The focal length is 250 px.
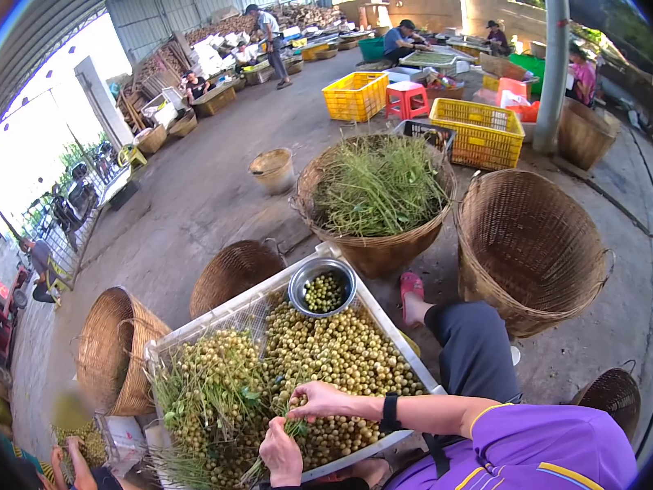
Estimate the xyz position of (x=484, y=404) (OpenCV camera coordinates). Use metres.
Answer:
(0.253, 0.257, 0.282)

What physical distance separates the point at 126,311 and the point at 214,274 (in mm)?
557

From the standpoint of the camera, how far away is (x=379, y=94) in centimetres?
191.1

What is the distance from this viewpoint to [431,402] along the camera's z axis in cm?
32.4

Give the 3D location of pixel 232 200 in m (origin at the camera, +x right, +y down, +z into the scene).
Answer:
(-0.675, -0.320, 1.705)

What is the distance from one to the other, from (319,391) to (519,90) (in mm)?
2219

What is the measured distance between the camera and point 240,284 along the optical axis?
1226 millimetres

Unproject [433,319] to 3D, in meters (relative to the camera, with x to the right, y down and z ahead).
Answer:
(0.325, 0.229, 0.694)

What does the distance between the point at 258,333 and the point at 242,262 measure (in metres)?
0.58

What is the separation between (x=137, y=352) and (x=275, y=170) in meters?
1.21

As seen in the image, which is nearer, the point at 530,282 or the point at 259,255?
the point at 530,282

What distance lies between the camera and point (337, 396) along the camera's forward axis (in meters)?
0.39

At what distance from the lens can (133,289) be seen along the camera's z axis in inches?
60.12

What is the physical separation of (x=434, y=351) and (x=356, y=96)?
6.003ft

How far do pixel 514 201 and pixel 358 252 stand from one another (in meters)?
0.69

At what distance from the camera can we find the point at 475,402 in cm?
29.2

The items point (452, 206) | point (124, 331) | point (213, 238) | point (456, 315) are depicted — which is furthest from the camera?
point (213, 238)

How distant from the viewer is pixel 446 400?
0.32m

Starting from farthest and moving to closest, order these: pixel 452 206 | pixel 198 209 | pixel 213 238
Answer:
pixel 198 209
pixel 213 238
pixel 452 206

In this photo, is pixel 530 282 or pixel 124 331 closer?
pixel 530 282

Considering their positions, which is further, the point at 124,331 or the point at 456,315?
the point at 124,331

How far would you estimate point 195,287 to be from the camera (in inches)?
42.85

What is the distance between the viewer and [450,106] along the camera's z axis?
1.40 metres
